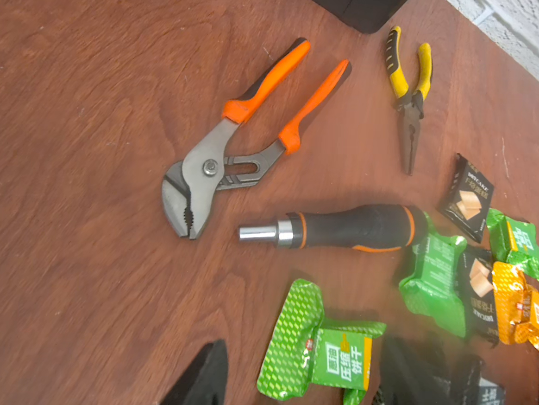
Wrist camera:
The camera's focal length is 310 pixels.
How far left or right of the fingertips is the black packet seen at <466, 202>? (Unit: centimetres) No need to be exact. right 16
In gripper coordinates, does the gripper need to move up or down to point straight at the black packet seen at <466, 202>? down
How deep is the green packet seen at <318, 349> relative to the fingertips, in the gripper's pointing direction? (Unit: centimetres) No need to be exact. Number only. 7
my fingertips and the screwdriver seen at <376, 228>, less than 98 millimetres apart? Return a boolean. False
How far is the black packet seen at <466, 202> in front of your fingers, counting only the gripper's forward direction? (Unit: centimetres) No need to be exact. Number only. 20
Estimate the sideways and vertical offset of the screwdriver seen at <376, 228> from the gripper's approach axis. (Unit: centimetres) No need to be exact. right 5, down 5
